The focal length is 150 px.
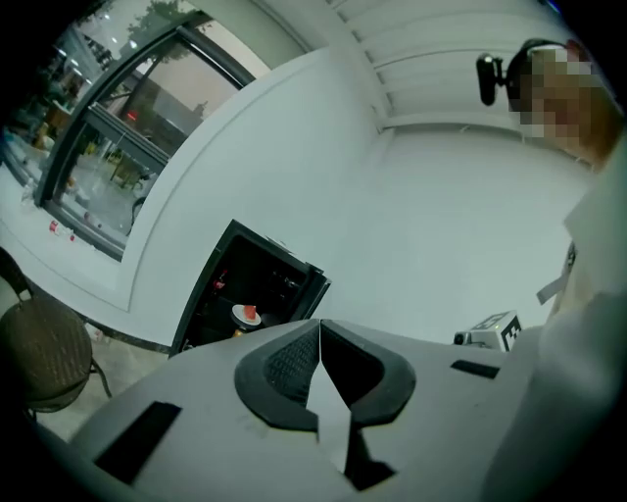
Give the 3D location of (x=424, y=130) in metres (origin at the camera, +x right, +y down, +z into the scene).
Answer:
(1.089, -1.203, 1.055)

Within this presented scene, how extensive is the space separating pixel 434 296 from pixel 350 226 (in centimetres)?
68.4

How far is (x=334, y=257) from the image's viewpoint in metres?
1.005

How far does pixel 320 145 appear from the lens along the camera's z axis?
0.927m

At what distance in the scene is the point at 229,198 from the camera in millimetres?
676

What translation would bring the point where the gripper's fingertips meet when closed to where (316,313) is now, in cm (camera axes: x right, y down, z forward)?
(-0.9, 35.4, 78.8)

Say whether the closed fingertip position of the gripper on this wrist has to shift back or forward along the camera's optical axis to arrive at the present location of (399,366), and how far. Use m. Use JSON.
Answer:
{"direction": "back", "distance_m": 0.065}

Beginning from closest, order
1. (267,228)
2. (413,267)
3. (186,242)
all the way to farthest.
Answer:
(186,242), (413,267), (267,228)

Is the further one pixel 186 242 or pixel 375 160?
pixel 375 160

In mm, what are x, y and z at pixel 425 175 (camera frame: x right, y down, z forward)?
(805, -546, 887)

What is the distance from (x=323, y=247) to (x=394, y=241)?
1.606 ft

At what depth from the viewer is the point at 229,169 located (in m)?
0.633

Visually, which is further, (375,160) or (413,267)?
(375,160)

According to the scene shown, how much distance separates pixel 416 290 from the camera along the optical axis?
26.20 inches

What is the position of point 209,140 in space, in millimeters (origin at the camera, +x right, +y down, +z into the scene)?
(-506, -511, 508)

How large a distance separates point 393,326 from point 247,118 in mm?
1328

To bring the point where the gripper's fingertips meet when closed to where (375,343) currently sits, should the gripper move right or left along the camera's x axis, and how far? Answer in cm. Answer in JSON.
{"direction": "right", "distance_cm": 2.1}

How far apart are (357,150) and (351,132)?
0.540ft

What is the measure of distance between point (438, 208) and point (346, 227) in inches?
24.86

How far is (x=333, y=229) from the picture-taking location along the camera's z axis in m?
1.116

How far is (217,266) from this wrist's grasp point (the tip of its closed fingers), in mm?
451

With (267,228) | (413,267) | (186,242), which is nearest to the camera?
(186,242)

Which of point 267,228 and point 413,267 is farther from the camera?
point 267,228

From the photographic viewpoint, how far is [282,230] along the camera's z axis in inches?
36.01

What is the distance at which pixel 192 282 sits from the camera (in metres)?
0.642

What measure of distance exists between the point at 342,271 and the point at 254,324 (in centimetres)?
59.3

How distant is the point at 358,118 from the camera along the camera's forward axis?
107.5 cm
